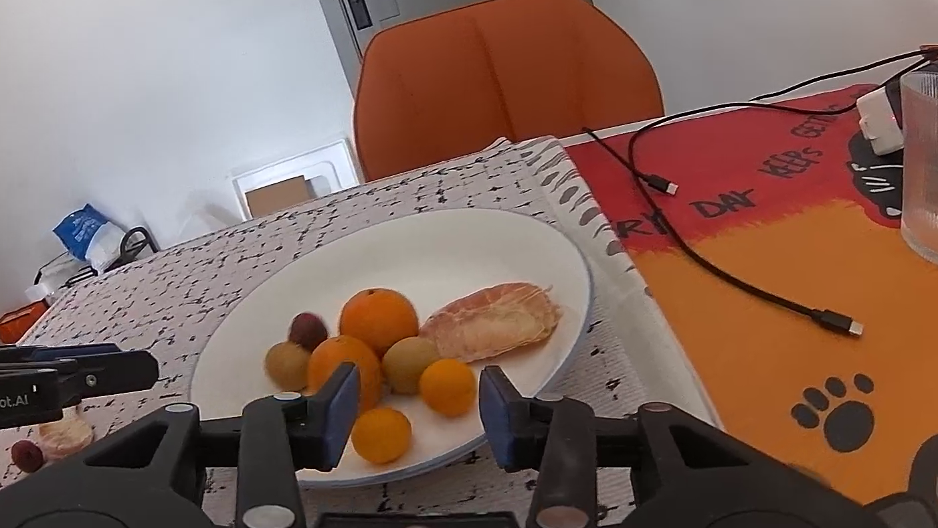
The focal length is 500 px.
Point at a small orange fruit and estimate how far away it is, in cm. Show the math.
Pixel: (445, 385)
Edges: (447, 359), (447, 416)
Size in the image = 416 − 359 = 57 px
Physical size ≈ 2.4 cm
Depth = focal length × physical size / size in the image = 500 × 2.4 / 57 = 21.1 cm
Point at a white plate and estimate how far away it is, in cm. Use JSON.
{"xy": [445, 255], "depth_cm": 30.6}
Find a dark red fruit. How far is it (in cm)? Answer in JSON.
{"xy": [304, 328], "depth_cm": 26.3}
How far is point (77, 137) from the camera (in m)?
1.72
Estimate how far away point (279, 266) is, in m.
0.42
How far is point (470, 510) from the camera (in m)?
0.17
